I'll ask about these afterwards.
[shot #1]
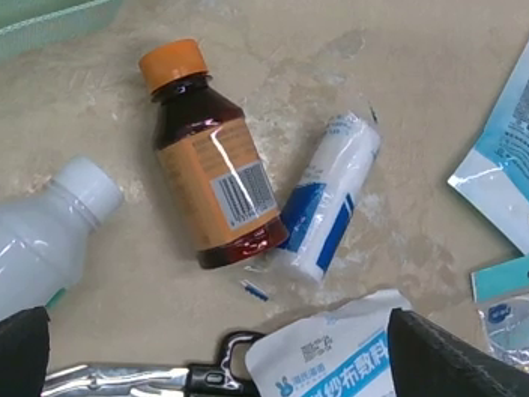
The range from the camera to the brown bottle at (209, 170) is 24.9 centimeters.
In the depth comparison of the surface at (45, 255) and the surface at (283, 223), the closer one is the surface at (45, 255).
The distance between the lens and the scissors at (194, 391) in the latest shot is 27.4 centimeters.
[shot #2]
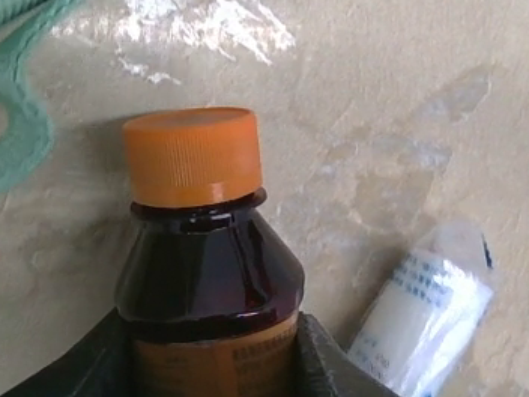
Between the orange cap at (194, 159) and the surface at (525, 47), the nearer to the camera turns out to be the orange cap at (194, 159).
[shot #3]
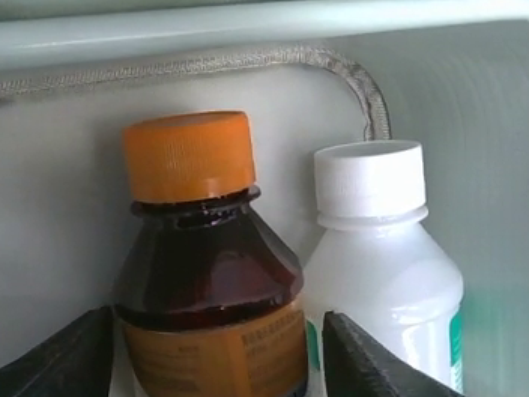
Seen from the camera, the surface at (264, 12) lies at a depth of 8.0 centimeters.
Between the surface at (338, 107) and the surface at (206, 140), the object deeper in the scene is the surface at (338, 107).
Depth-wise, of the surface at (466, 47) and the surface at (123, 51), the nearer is the surface at (123, 51).
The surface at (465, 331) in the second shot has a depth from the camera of 16.7 centimeters.
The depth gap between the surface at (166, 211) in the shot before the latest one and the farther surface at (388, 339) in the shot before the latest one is 5.1 centimeters.
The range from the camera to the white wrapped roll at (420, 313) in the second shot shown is 16.6 centimeters.
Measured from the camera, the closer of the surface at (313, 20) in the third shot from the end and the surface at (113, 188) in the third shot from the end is the surface at (113, 188) in the third shot from the end.
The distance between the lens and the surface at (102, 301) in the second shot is 15.1 centimeters.
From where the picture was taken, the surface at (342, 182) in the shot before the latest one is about 17.6 centimeters away.
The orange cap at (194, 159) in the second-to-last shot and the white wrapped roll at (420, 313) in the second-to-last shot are 8.8 centimeters apart.
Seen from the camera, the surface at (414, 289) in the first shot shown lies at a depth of 33.4 centimeters.
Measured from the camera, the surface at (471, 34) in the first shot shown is 37.1 centimeters away.
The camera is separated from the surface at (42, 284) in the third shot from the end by 22.1 centimeters.
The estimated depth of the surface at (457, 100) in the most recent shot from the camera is 14.9 centimeters.
